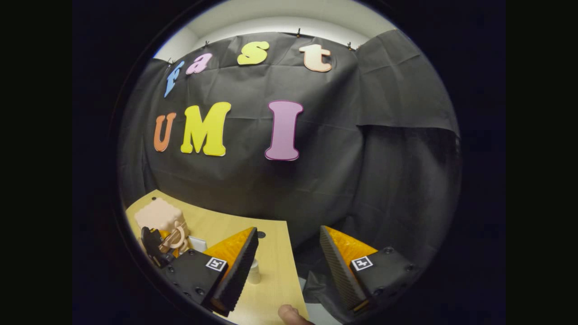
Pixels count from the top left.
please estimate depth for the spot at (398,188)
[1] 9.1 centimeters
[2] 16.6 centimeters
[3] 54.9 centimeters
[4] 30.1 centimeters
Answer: [3]
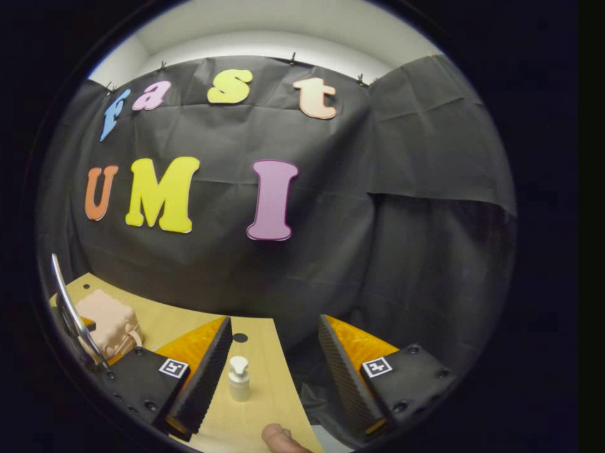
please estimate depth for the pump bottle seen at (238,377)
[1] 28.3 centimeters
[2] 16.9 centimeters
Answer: [1]
